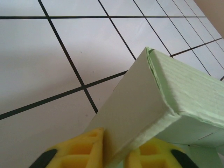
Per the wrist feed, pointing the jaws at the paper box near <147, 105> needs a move up.
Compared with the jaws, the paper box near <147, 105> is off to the right.
